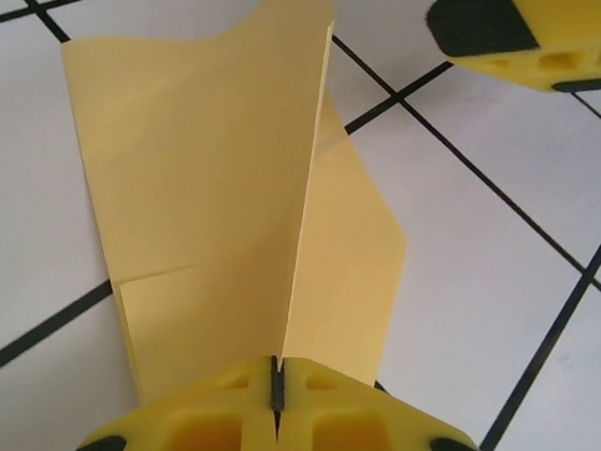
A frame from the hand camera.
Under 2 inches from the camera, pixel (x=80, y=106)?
No.
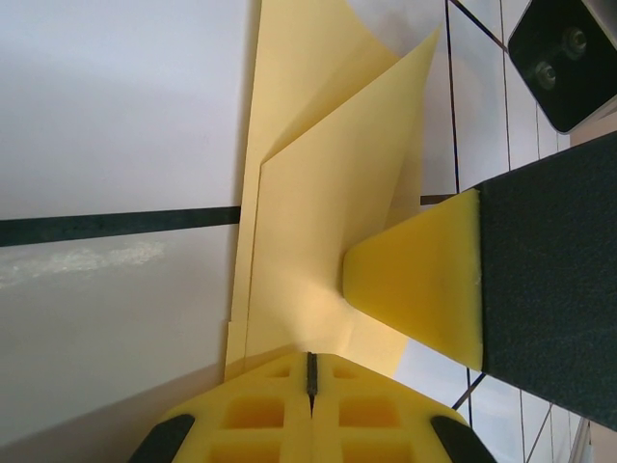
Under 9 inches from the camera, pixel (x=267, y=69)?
Yes.
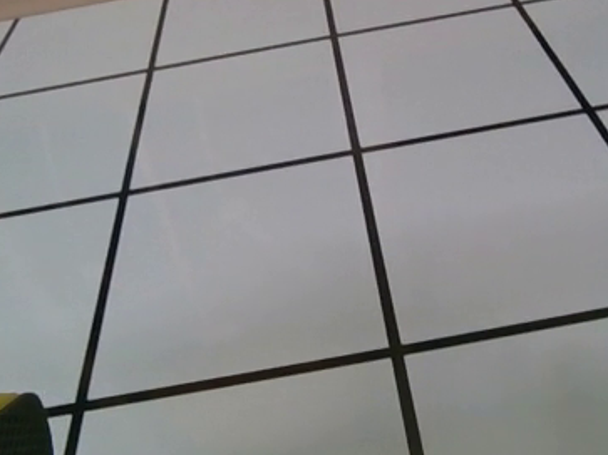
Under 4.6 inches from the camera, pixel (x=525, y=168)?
No.
